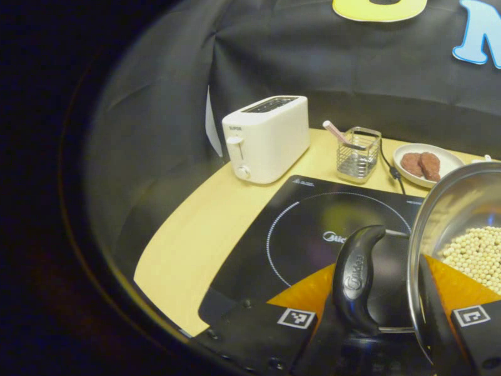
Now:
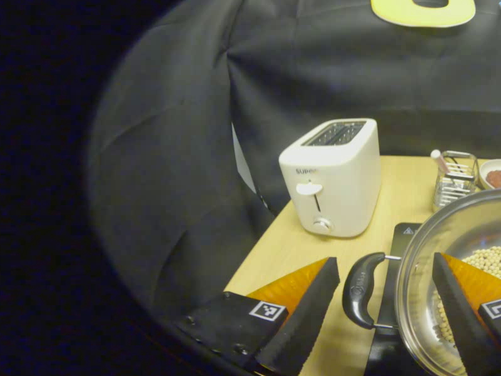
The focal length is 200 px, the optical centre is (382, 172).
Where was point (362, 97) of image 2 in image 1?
[310, 79]
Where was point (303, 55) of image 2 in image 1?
[271, 42]
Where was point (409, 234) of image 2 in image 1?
[298, 184]
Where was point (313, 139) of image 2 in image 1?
[253, 108]
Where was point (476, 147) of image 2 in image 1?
[407, 132]
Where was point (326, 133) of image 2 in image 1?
[266, 105]
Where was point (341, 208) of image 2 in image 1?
[256, 158]
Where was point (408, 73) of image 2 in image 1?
[350, 61]
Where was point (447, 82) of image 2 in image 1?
[384, 70]
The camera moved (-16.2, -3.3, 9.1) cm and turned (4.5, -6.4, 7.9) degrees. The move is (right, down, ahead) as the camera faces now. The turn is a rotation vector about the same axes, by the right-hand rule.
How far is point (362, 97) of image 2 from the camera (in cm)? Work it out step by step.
Same point in image 1: (310, 79)
Lens distortion: too large to triangulate
Estimated depth ≈ 53.5 cm
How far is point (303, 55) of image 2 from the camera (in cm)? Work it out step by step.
Same point in image 1: (271, 42)
Lens distortion: too large to triangulate
Estimated depth ≈ 45.9 cm
